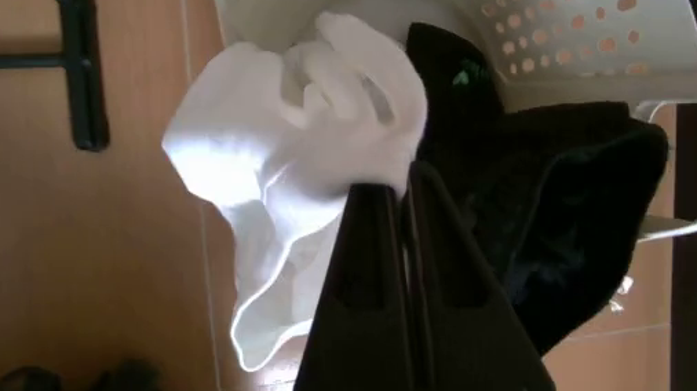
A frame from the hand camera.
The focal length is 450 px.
<question>What's the distance to the surface at (548, 92) from the camera position? Answer in a sentence.</question>
<answer>The camera sees the surface at (548, 92) at a depth of 56.9 cm.</answer>
<question>Distance, the surface at (126, 8) to the surface at (46, 84)? Answer in a sentence.</question>
<answer>The actual distance between the surface at (126, 8) and the surface at (46, 84) is close to 15.3 cm.</answer>
<question>What is the distance between the camera and the surface at (272, 372)? Answer in a sentence.</question>
<answer>The surface at (272, 372) lies at roughly 71.7 cm from the camera.</answer>
<question>Quick one: depth of the surface at (126, 8)? Answer in a sentence.</question>
<answer>Looking through the camera, the surface at (126, 8) is about 63.5 cm away.</answer>
<question>How far is the surface at (80, 189) from the surface at (4, 335)? Answer in a sentence.</question>
<answer>The distance of the surface at (80, 189) from the surface at (4, 335) is about 23.5 cm.</answer>
<question>Determine whether the surface at (46, 84) is positioned at a distance of less than 50 cm from the camera. Yes or no?</question>
<answer>No</answer>
<question>How far does the camera sit from the surface at (161, 17)? Tell me briefly.</question>
<answer>The surface at (161, 17) is at a depth of 64.3 cm.</answer>
